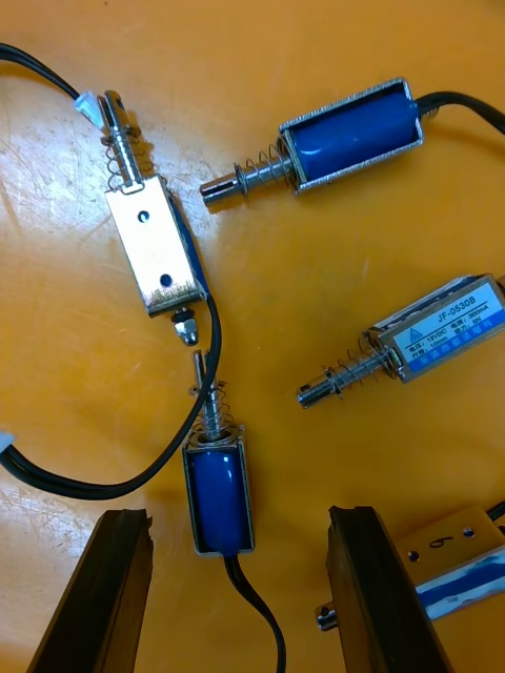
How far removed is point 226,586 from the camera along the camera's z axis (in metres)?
0.119

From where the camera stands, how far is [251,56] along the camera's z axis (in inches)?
3.97

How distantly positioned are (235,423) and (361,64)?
0.319 feet

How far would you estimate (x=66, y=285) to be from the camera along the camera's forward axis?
0.355 ft

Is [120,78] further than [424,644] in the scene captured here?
Yes

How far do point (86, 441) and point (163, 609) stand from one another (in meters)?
0.056

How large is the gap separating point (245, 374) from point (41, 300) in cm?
5.8

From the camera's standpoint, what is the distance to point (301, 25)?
3.94 inches

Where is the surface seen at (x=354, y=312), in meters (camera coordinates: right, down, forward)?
(0.030, -0.003, 0.109)

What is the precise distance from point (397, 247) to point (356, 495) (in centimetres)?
6.9

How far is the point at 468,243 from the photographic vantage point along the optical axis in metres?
0.107

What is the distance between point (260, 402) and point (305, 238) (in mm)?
45

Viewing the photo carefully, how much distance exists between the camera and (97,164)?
10.4 centimetres

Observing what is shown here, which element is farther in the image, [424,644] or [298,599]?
[298,599]

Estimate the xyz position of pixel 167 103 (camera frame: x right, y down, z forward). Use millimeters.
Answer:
(-19, -55, 102)

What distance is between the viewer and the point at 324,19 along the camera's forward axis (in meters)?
0.100

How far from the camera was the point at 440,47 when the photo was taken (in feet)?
0.331

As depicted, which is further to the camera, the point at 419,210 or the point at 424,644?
the point at 419,210

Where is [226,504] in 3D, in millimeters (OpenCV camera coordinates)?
(-4, 44, 102)

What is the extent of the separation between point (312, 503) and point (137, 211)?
0.090m

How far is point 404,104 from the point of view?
0.090 meters
